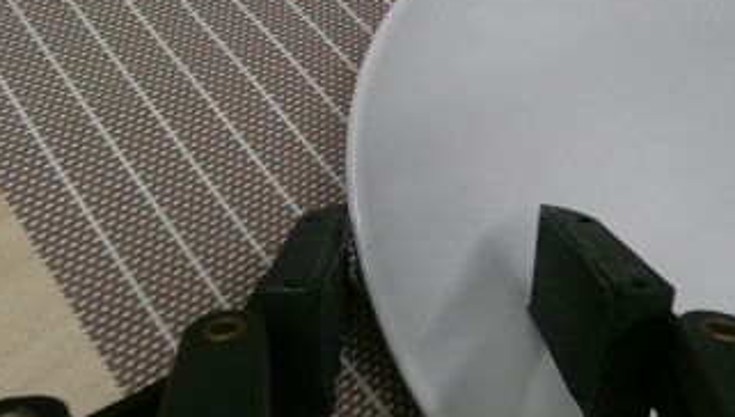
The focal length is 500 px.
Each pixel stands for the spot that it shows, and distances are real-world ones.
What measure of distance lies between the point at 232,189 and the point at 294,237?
0.140 ft

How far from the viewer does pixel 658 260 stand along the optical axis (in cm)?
10.7

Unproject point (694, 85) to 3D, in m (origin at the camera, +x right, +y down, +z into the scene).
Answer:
(0.100, -0.038, 0.145)

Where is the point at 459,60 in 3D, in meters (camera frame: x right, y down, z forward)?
(0.023, -0.037, 0.124)

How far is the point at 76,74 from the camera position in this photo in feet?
0.449

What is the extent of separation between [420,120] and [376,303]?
44 mm

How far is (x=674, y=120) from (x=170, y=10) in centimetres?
14.9

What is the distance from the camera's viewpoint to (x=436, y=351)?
8.8 cm

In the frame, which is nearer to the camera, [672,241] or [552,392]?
[552,392]

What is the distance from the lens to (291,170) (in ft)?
0.417

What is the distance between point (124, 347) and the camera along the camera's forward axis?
0.347 ft

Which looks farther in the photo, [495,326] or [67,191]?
[67,191]

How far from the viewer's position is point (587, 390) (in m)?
0.073

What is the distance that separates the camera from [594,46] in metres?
0.146

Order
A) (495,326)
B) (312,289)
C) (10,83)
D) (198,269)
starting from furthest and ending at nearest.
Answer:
(10,83)
(198,269)
(495,326)
(312,289)

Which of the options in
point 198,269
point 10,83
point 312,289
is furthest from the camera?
point 10,83

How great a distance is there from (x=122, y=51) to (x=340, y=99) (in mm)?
61

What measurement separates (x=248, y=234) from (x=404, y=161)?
4.2 cm

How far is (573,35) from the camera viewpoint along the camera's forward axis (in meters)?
0.146

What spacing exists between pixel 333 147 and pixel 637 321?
8.6 centimetres

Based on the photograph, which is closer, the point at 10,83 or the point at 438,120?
the point at 438,120

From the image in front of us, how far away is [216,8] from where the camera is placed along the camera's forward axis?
0.496 feet

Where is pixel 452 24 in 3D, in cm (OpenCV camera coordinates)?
(2.2, -4.7, 12.7)
